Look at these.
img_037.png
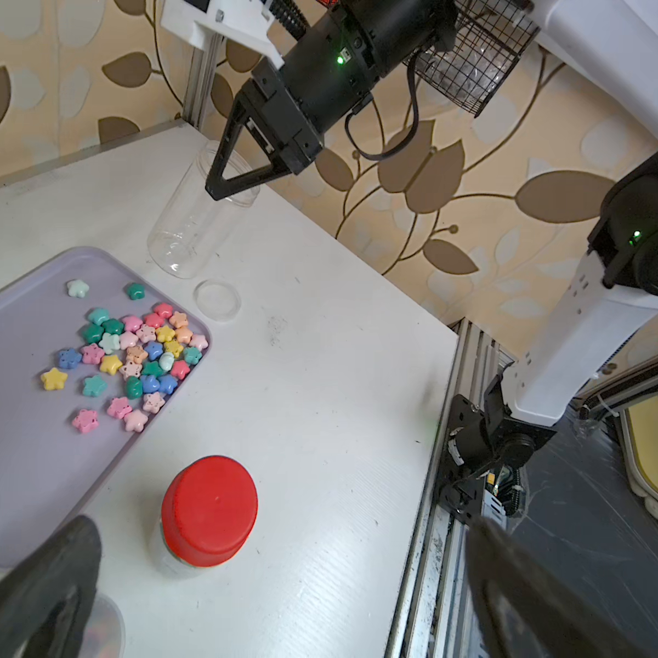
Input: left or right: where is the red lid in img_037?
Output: left
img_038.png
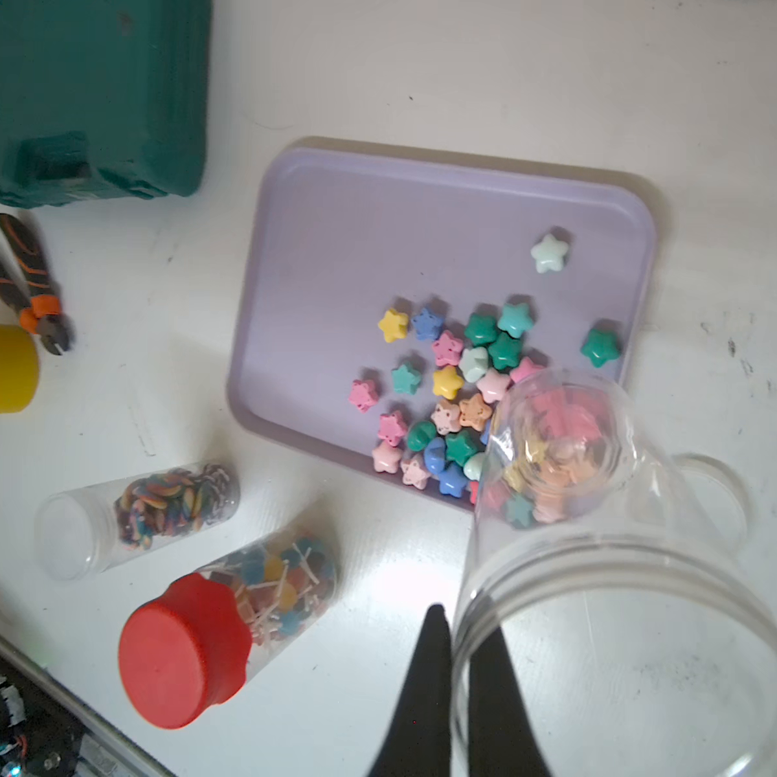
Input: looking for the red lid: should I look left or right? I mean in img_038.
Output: left
